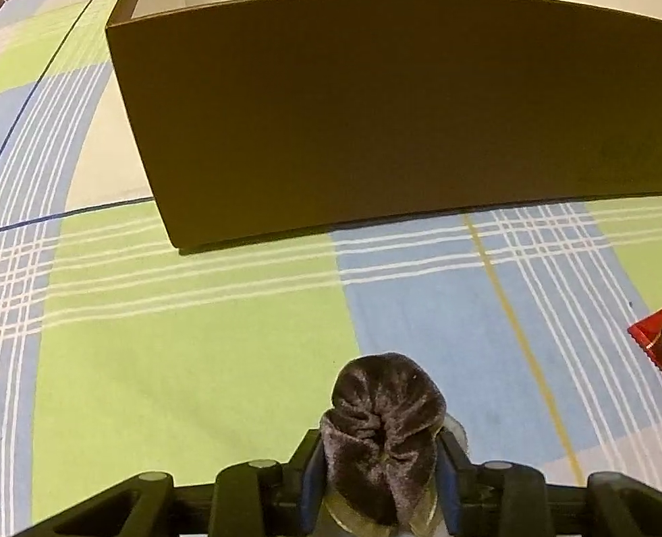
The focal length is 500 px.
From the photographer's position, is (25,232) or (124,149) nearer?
(25,232)

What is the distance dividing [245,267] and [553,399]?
0.149 m

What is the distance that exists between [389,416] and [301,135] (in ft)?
0.374

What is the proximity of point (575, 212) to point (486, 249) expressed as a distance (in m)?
0.066

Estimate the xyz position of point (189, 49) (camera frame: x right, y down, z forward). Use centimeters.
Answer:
(-4.9, -7.5, 15.7)

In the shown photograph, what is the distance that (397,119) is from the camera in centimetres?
20.0

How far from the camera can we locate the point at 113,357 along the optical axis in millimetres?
208

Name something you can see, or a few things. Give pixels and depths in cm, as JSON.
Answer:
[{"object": "dark brown velvet scrunchie", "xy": [382, 424], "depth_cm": 14.6}, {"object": "table", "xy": [89, 323], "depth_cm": 21.8}, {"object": "brown box", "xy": [432, 113], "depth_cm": 20.0}]

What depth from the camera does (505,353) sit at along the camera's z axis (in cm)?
20.6

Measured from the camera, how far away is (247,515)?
8.1cm

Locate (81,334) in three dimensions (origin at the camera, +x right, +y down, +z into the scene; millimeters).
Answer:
(-117, 27, 215)

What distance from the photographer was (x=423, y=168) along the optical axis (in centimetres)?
22.6

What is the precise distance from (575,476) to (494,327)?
7.4 cm

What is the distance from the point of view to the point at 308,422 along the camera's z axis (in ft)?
0.620

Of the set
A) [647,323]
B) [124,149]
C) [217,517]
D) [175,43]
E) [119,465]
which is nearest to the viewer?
[217,517]

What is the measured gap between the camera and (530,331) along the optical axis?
21.2 centimetres

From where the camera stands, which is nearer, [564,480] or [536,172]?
[564,480]

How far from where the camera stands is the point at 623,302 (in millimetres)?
222
